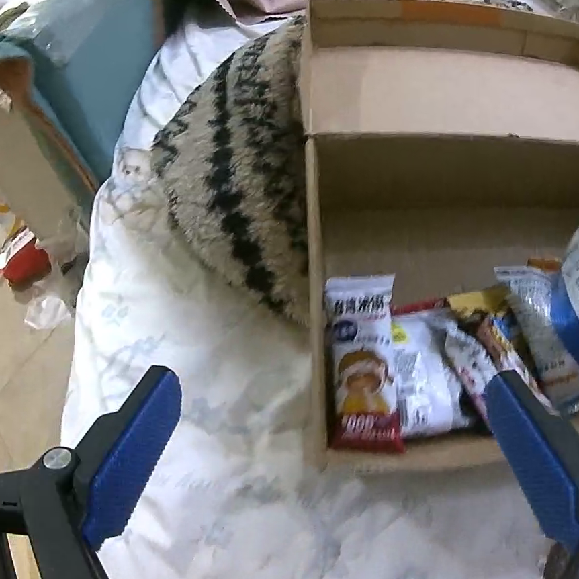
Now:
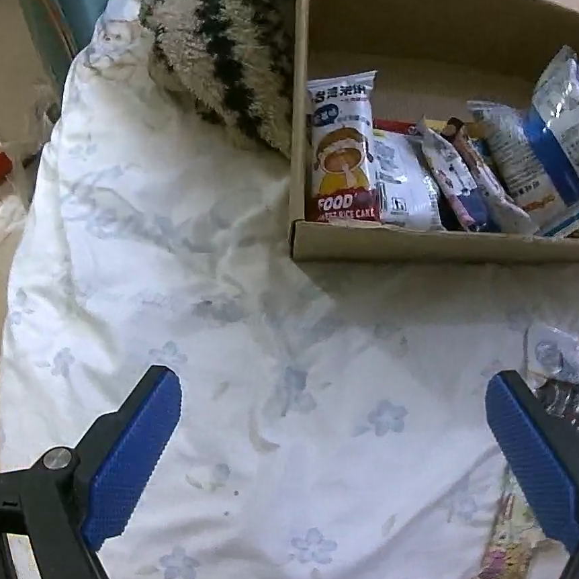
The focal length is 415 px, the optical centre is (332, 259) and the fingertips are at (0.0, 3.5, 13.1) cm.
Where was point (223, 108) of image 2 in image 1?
[246, 287]
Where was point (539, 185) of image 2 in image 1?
[563, 363]
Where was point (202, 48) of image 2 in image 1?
[217, 225]
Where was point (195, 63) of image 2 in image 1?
[212, 243]
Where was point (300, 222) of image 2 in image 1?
[326, 452]
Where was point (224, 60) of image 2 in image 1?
[240, 240]
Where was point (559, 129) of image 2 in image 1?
out of view
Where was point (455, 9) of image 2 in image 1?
[478, 164]
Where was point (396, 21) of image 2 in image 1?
[416, 180]
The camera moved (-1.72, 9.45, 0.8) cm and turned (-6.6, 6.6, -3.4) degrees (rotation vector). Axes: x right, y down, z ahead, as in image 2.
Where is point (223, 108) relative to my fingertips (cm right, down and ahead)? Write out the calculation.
Match in image 1: (246, 287)
Lens distortion: too large to triangulate
Depth by eye ~ 28.8 cm
Right of the camera ~ -8.1 cm
Down from the camera ~ -11.3 cm
Offset = (right, down, depth) - fingertips = (-8.1, -11.3, 28.8) - (0.0, 3.5, 13.1) = (-8.1, -14.8, 15.7) cm
Would the fingertips close on that exact spot? no
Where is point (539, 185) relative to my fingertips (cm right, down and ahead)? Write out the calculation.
Match in image 1: (563, 363)
Lens distortion: too large to triangulate
Depth by eye ~ 23.9 cm
Right of the camera ~ 13.2 cm
Down from the camera ~ -4.8 cm
Offset = (right, down, depth) - fingertips = (13.2, -4.8, 23.9) - (0.0, 3.5, 13.1) = (13.2, -8.3, 10.8) cm
Would the fingertips close on that exact spot? no
